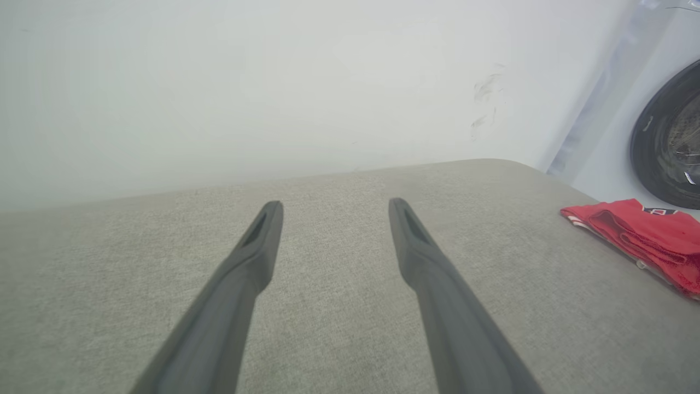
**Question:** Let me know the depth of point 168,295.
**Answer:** The depth is 196 mm.

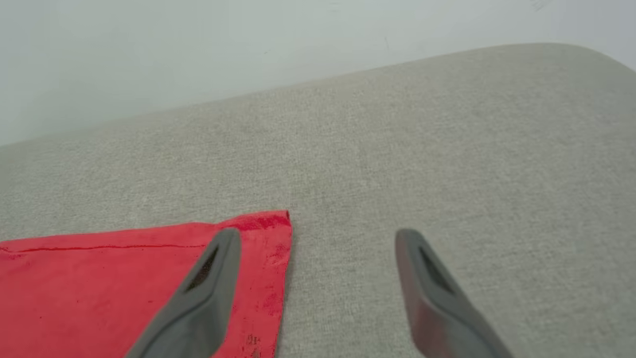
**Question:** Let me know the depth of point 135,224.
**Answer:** The depth is 257 mm.

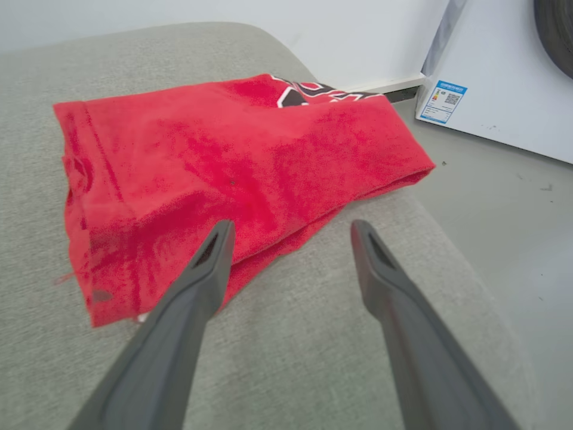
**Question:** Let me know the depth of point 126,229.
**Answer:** The depth is 133 mm.

